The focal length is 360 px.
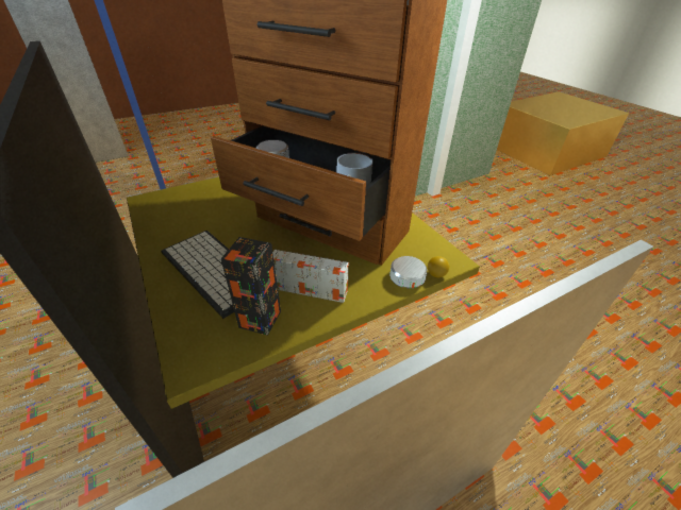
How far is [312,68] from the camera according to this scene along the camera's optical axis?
0.719 meters

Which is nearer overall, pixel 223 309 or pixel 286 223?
pixel 223 309

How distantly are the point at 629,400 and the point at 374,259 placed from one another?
3.957ft

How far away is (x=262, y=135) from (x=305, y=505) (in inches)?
31.91

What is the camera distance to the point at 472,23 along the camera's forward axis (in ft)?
6.003

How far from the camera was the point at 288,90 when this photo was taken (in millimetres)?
763

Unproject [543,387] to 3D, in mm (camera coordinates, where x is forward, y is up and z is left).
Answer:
(804, -293, -448)

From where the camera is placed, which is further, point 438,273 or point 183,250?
point 183,250

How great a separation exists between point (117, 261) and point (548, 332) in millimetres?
918

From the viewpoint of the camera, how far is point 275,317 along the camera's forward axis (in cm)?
76.8

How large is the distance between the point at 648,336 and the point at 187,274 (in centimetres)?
186.7

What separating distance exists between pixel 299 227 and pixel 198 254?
0.876 ft

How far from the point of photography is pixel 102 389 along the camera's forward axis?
135.7cm

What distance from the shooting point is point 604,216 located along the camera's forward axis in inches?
90.32

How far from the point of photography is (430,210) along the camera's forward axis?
231.6 centimetres

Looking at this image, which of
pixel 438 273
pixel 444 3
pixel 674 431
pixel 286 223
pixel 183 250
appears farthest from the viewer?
pixel 674 431

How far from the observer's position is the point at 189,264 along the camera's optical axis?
893 mm

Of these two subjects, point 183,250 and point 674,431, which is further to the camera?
point 674,431

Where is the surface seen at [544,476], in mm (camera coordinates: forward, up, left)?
(1150, -701, -644)

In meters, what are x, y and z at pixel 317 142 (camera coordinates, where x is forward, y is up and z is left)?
(0.891, 0.275, 0.056)

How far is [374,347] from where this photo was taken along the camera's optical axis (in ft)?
4.966

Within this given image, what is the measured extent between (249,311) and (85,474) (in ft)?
3.104

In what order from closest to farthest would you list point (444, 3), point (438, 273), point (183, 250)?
point (444, 3) → point (438, 273) → point (183, 250)
